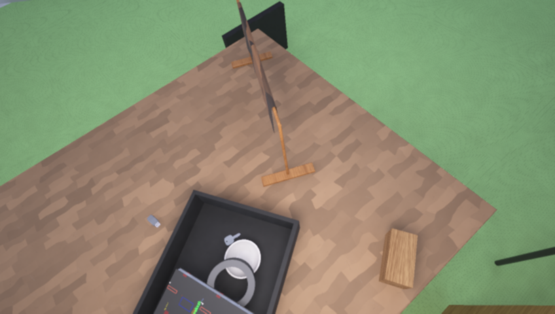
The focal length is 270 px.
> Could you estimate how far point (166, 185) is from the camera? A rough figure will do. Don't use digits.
eighty-four centimetres
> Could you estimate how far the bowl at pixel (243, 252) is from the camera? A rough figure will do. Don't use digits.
seventy-two centimetres
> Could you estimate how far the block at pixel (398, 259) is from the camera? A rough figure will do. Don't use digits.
sixty-two centimetres
